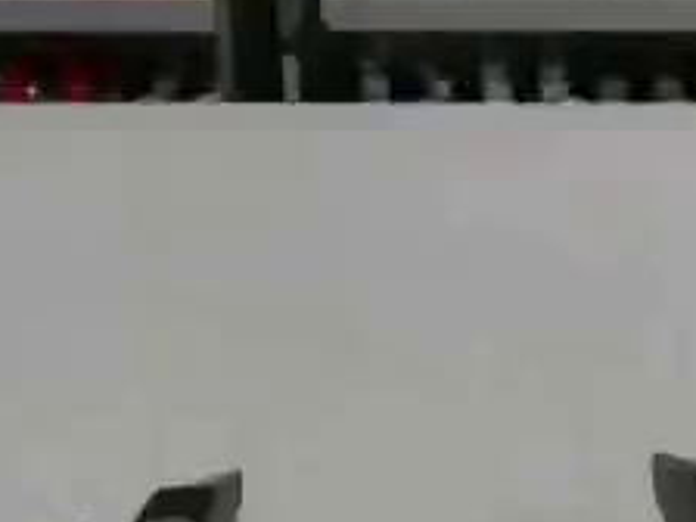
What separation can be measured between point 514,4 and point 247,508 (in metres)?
0.848

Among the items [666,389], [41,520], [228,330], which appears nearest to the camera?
[41,520]

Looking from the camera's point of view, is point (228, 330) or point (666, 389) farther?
point (228, 330)

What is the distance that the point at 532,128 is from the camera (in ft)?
1.993

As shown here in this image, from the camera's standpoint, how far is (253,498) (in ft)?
1.116

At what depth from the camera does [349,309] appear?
1.442ft

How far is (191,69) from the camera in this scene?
1.321 metres

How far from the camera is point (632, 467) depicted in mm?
343

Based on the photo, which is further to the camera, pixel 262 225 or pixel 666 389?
pixel 262 225

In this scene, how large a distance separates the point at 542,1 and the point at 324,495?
2.757 feet

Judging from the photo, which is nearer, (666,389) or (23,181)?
(666,389)

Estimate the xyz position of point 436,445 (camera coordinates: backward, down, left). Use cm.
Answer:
(-36.0, 6.5, -3.2)

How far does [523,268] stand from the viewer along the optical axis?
0.464 m

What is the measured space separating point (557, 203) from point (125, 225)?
0.215 m

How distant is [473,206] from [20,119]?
0.957 feet

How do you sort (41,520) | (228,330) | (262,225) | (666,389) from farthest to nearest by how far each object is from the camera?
(262,225), (228,330), (666,389), (41,520)

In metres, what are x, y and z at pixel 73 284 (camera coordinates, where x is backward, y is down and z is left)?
(-0.467, 0.010, 0.120)

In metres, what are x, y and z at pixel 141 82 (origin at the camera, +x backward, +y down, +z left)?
(-1.296, -0.219, 0.251)

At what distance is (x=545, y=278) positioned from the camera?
45.7cm

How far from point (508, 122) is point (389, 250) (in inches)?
6.70

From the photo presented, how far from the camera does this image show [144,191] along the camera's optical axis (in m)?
0.549

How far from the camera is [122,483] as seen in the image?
0.349 meters
